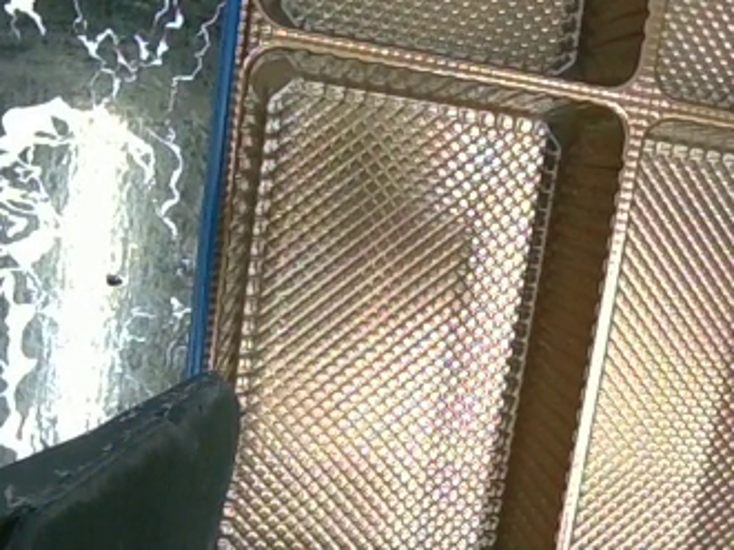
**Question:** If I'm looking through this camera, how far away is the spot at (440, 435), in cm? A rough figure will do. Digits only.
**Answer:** 28

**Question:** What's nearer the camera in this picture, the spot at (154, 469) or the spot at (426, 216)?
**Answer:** spot at (154, 469)

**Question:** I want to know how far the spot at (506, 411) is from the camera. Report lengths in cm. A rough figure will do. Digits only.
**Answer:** 28

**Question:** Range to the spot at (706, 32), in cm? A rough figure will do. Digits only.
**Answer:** 26

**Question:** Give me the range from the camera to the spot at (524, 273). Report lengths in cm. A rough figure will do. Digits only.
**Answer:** 27

